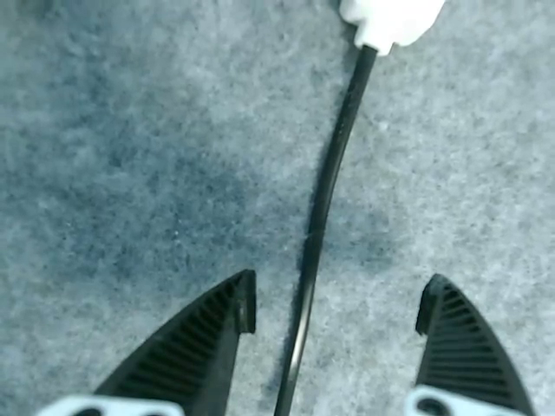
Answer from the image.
depth from camera for pixel (245,137)
[A] 7 cm [B] 24 cm [C] 45 cm [D] 13 cm
Answer: D
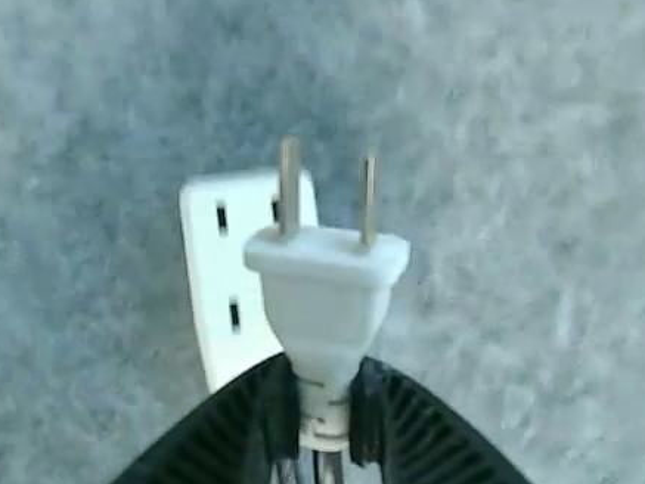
depth from camera for the white outlet block located at (217,267)
[A] 15 cm [B] 61 cm [C] 30 cm [D] 7 cm
Answer: A
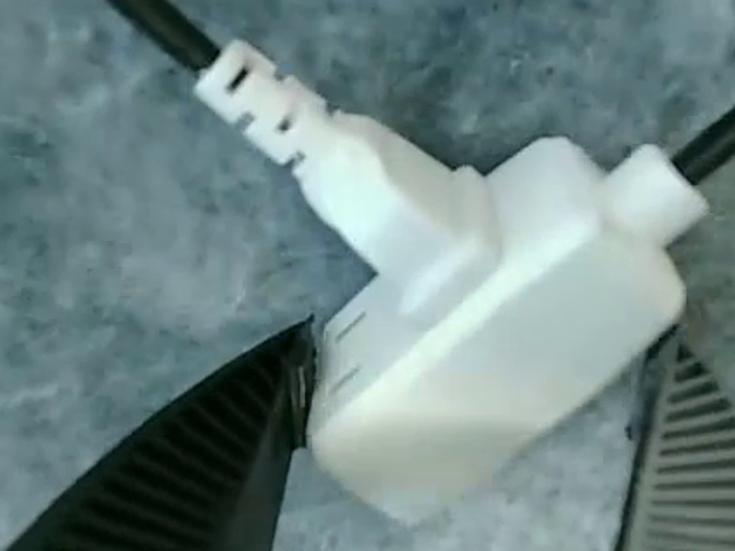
depth from camera for the white plug located at (321,153)
[A] 26 cm [B] 16 cm [C] 6 cm [D] 10 cm
Answer: D
